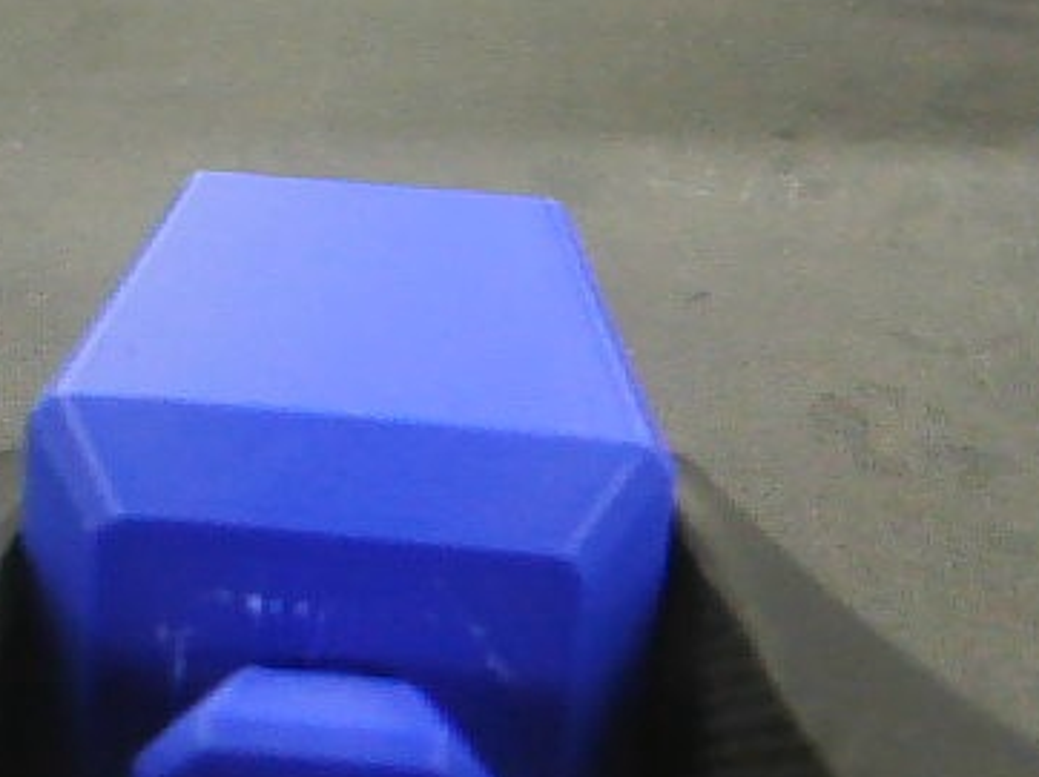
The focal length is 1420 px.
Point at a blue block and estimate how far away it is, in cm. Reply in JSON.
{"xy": [342, 440], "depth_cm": 9.8}
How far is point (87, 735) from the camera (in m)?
0.097
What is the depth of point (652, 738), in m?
0.104
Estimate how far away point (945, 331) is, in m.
0.549
